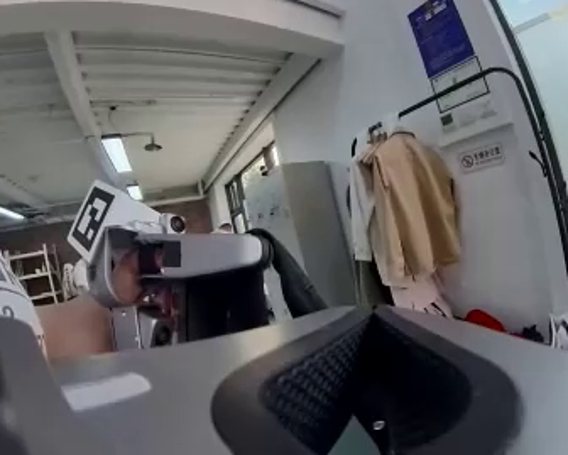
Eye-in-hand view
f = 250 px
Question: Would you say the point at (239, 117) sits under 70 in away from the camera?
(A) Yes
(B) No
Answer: B

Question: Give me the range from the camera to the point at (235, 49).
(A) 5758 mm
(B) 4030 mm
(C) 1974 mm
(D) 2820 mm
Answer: C

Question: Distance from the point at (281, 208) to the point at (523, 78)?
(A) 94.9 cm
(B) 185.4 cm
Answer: B

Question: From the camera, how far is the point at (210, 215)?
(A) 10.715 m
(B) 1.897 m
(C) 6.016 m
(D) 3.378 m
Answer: C

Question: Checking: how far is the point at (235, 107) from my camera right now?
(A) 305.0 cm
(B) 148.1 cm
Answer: A

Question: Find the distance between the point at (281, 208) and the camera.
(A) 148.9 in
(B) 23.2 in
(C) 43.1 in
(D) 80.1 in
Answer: D

